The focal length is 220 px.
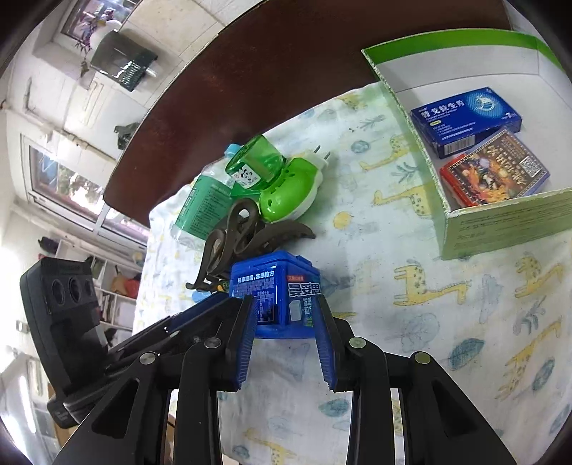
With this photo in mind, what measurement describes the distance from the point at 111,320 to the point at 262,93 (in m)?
2.405

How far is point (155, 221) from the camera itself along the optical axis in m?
0.464

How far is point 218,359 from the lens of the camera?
0.072 metres

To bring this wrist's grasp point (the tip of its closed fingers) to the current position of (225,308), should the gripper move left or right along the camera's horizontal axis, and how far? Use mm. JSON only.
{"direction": "left", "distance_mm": 38}

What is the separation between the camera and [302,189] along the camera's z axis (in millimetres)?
176

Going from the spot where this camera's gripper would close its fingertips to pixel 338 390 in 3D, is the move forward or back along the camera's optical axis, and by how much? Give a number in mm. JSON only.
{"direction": "back", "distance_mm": 65}

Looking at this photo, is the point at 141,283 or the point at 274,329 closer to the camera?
the point at 274,329

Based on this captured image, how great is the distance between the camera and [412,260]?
13.5 centimetres

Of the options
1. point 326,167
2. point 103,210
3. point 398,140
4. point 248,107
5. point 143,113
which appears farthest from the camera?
point 103,210

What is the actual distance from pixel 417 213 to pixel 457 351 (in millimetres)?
104

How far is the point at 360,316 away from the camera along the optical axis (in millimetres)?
144

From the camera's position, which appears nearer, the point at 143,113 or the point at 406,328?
the point at 406,328

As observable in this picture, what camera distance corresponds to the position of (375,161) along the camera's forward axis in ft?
0.594

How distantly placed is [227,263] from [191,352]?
113mm

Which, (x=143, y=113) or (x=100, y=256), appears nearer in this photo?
(x=143, y=113)

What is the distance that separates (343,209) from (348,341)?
0.129 metres

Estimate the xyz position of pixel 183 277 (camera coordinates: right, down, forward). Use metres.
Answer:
(-0.153, 0.050, 0.309)

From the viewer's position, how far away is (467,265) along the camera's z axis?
0.108 m

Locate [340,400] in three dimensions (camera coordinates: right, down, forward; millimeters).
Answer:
(40, 111, 125)

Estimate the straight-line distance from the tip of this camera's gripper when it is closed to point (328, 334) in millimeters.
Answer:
48

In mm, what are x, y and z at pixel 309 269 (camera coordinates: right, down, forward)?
(17, 17, 149)

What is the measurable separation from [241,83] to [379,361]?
0.931 feet

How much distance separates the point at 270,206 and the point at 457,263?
0.505ft

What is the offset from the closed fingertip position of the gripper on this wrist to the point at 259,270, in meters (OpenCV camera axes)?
(-0.017, -0.020, 0.012)

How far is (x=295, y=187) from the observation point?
17.7 cm

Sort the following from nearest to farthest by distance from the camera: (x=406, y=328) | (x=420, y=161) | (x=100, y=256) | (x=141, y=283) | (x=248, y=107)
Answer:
1. (x=406, y=328)
2. (x=420, y=161)
3. (x=248, y=107)
4. (x=141, y=283)
5. (x=100, y=256)

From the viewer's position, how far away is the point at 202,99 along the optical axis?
0.730 feet
